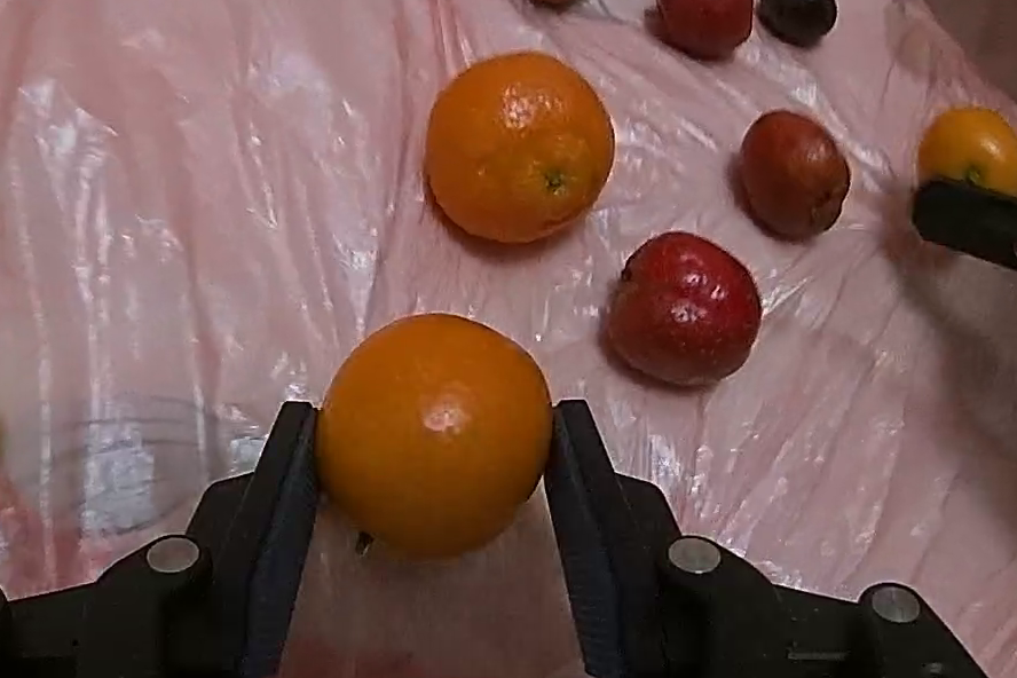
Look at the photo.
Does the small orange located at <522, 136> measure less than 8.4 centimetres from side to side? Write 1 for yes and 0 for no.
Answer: 1
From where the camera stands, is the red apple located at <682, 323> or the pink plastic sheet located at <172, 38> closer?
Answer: the red apple
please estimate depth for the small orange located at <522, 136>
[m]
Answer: approximately 0.148 metres
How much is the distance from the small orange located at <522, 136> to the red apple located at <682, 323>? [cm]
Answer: approximately 5.2 centimetres
